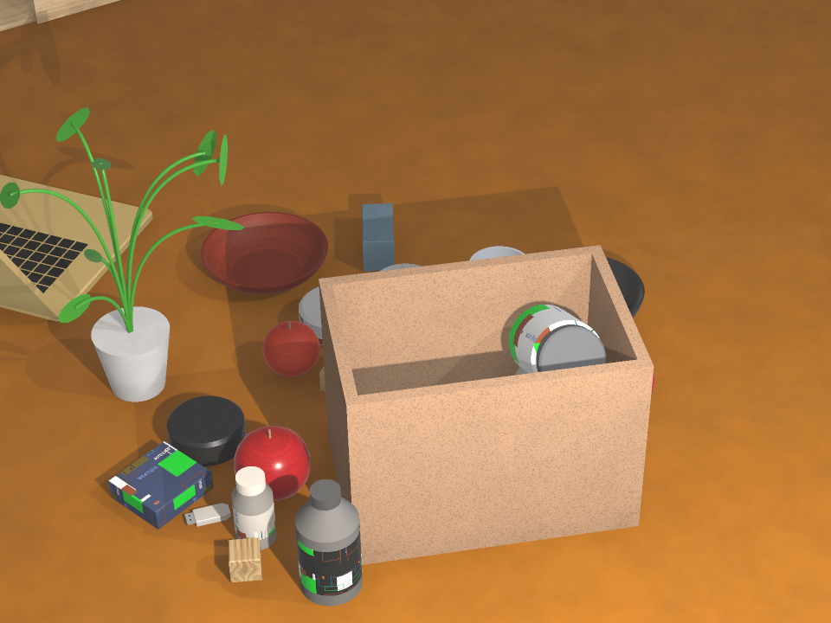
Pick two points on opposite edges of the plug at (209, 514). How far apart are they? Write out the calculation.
Real size ~ 4.5 cm
Endpoints: (186, 520), (228, 510)
Size in the image = sqrt((228 - 186)**2 + (520 - 510)**2) = 43 px
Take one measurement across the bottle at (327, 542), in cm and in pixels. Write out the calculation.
Real size ~ 6.2 cm
Endpoints: (297, 544), (360, 540)
Size in the image = sqrt((360 - 297)**2 + (544 - 540)**2) = 63 px
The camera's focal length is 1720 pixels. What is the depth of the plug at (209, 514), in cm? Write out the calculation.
Depth = focal length * real size / size in the image = 1720 * 4.5 / 43 = 180.0 cm
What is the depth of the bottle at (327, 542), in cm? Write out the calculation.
Depth = focal length * real size / size in the image = 1720 * 6.2 / 63 = 169.3 cm
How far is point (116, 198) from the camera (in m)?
2.276
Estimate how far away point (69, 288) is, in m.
2.106
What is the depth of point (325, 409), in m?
1.945
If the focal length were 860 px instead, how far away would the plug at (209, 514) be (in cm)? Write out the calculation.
Depth = focal length * real size / size in the image = 860 * 4.5 / 43 = 90.0 cm
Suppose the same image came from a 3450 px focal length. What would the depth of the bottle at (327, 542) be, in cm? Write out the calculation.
Depth = focal length * real size / size in the image = 3450 * 6.2 / 63 = 339.5 cm
